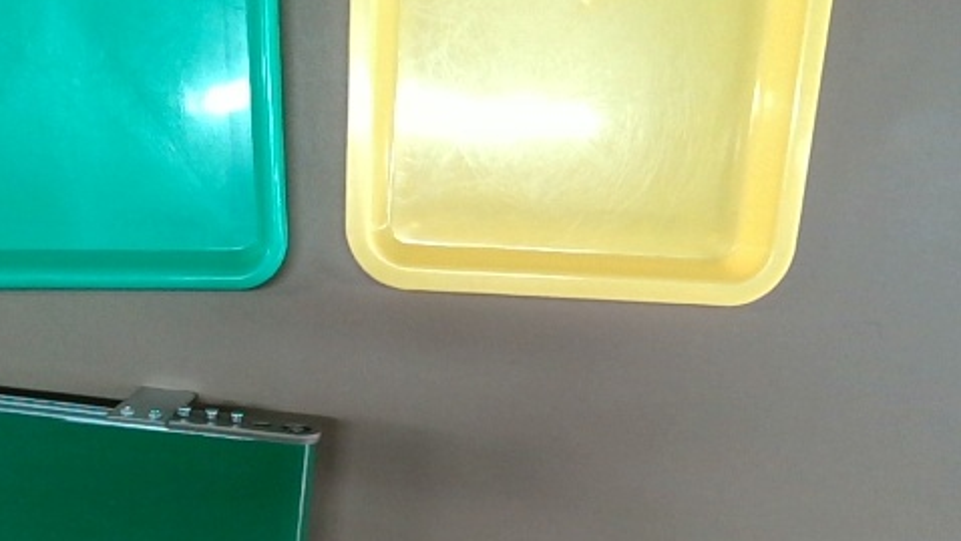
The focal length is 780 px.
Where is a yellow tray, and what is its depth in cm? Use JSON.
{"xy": [582, 105], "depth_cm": 45.9}
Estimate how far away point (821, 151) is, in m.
0.472
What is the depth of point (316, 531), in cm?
51.3
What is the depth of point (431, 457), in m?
0.505
